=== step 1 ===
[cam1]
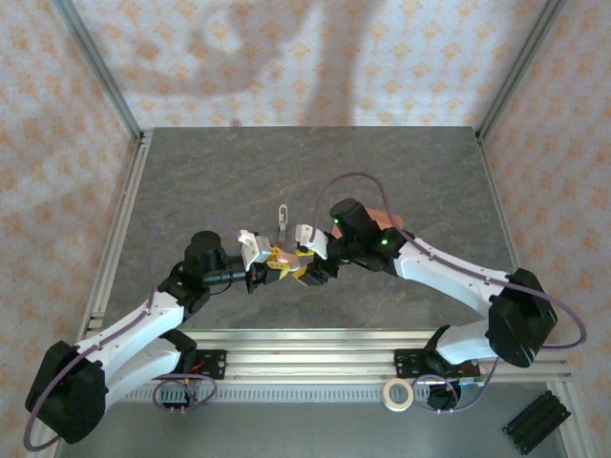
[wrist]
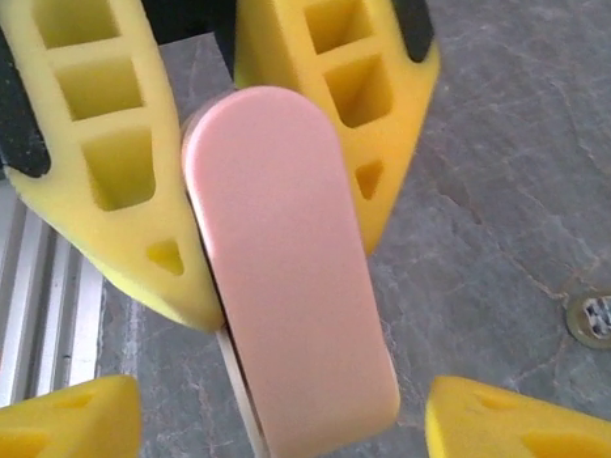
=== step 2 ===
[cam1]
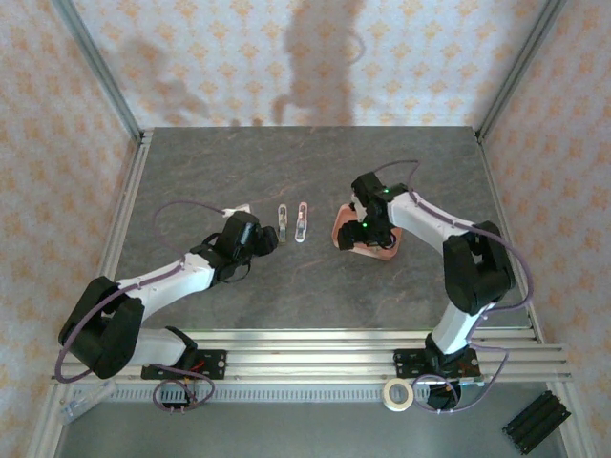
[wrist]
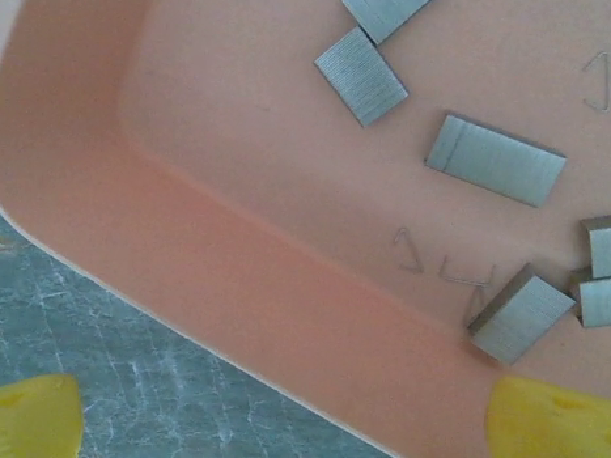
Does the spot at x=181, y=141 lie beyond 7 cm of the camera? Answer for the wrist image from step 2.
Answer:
Yes
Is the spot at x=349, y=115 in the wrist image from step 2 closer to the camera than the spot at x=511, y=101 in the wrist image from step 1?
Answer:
Yes
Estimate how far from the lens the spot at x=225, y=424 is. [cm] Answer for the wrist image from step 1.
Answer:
24.4
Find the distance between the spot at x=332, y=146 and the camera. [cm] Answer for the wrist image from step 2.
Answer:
12.2
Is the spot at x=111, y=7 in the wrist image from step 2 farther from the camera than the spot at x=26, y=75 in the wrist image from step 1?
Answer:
Yes
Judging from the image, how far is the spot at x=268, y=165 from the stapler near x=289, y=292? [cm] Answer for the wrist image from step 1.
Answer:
1.9
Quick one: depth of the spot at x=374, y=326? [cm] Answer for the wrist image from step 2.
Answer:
12.6
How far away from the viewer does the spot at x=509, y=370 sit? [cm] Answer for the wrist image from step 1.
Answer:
25.1
